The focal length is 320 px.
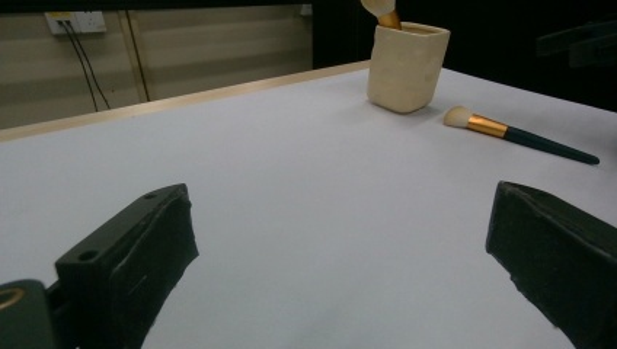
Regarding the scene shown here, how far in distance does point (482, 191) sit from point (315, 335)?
0.221m

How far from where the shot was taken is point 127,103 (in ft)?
4.531

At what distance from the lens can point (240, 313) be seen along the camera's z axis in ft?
0.612

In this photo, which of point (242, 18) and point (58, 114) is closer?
point (58, 114)

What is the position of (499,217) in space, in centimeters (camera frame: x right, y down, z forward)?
(5.0, 1.1, 8.2)

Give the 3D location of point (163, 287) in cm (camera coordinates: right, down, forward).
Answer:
(-3.6, 2.8, 7.8)

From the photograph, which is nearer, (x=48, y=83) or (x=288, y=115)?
(x=288, y=115)

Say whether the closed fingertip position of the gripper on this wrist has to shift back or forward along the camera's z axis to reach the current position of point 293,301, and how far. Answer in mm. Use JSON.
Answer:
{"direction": "forward", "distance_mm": 82}

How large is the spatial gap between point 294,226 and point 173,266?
17.1cm

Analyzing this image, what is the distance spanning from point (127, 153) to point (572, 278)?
36.2 centimetres

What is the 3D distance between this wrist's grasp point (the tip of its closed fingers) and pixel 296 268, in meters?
0.121

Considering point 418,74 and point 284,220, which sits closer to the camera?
point 284,220

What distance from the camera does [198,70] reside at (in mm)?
1539

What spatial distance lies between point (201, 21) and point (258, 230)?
4.857ft

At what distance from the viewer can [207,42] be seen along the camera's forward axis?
150.4 cm

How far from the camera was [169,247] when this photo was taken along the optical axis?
0.081 m

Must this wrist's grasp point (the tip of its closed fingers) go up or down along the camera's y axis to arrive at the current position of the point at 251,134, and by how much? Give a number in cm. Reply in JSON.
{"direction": "up", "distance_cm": 5.4}

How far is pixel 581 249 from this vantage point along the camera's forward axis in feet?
0.197

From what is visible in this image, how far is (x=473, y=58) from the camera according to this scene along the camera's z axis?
3.159 ft

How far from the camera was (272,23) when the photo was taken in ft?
5.503

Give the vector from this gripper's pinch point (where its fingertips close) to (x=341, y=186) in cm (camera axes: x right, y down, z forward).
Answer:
(2.1, 0.5, 18.6)

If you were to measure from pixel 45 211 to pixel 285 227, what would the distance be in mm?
193

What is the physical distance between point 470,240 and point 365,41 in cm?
117.2

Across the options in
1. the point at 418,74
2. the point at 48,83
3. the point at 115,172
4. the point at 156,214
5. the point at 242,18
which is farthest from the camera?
the point at 242,18

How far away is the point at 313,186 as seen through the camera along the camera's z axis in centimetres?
29.6

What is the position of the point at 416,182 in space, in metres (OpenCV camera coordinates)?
(0.108, 0.008, 0.311)

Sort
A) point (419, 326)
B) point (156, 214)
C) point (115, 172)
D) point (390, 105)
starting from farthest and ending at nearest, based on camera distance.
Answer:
point (390, 105)
point (115, 172)
point (419, 326)
point (156, 214)
